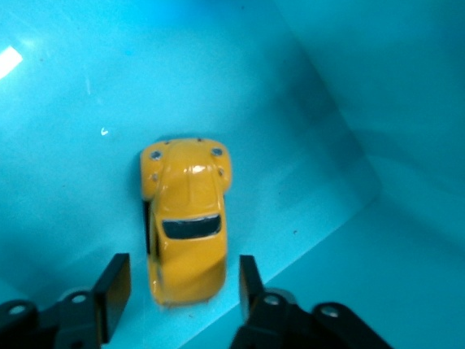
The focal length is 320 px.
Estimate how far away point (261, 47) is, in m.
0.171
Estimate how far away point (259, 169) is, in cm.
19.6
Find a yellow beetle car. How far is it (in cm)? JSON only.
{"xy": [186, 224], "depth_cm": 15.5}
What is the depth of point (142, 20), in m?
0.156
